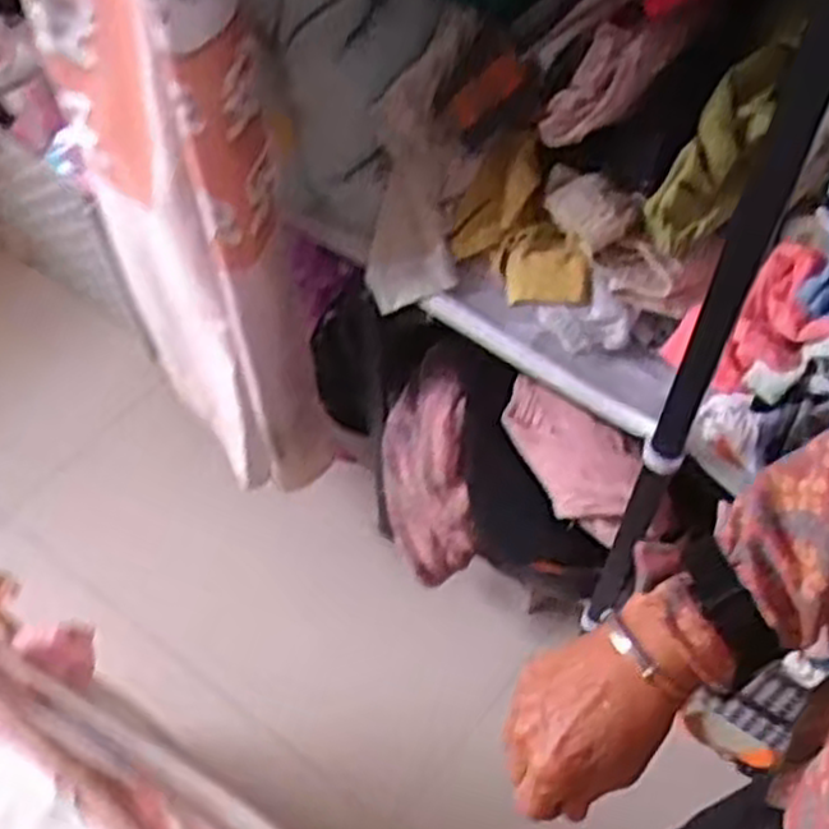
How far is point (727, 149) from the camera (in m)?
0.85
